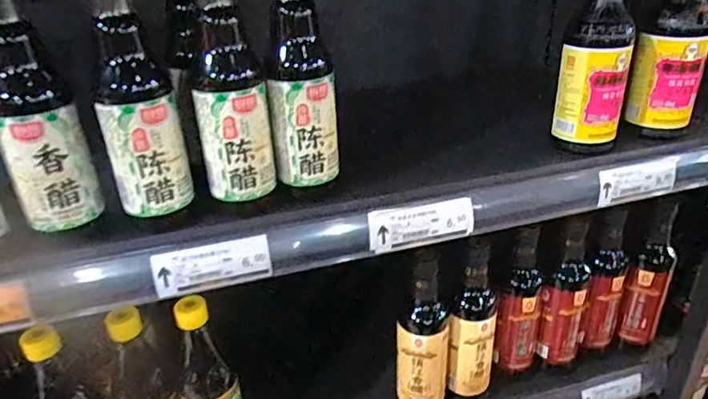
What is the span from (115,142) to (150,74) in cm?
6.2

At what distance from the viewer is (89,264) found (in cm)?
43.9

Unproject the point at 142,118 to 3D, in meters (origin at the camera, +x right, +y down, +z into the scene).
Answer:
(-0.168, -0.065, 0.410)

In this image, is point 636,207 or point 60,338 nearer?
point 60,338

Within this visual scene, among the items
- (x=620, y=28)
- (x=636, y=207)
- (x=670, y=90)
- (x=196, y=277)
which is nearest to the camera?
(x=196, y=277)

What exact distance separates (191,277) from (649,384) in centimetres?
71.0

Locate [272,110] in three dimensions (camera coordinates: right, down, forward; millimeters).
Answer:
(-72, -78, 457)

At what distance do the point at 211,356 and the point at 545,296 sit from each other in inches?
17.02

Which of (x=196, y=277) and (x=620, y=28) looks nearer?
(x=196, y=277)

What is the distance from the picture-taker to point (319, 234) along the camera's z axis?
0.483 meters

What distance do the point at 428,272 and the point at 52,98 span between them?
413 mm

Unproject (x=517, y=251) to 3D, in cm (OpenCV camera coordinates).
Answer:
(20.7, 6.6, 65.4)

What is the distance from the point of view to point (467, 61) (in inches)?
35.63

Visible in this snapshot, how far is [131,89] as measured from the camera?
0.415 meters

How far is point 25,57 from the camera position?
38.9cm

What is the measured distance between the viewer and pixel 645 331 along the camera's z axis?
75.4 cm

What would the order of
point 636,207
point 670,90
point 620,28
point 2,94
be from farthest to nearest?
point 636,207 > point 670,90 > point 620,28 > point 2,94

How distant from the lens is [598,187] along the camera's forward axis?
0.557 m

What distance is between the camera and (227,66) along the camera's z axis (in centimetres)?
43.1

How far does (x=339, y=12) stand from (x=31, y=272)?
1.812ft

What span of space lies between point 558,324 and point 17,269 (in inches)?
24.98

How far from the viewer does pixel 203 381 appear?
55.9 cm

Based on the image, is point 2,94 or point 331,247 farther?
point 331,247
